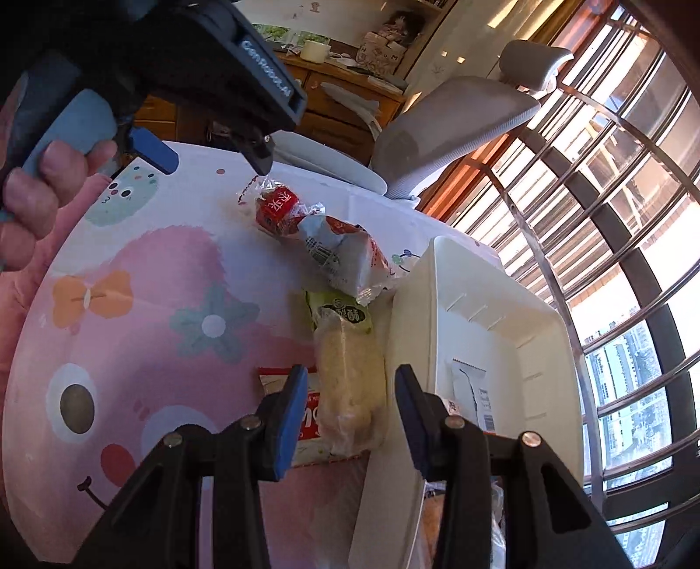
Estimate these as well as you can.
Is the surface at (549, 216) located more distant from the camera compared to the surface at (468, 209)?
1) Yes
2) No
2) No
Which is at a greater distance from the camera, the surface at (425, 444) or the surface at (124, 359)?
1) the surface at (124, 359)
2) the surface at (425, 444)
1) the surface at (124, 359)
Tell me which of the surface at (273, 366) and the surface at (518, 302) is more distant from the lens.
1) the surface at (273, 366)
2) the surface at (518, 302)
2) the surface at (518, 302)
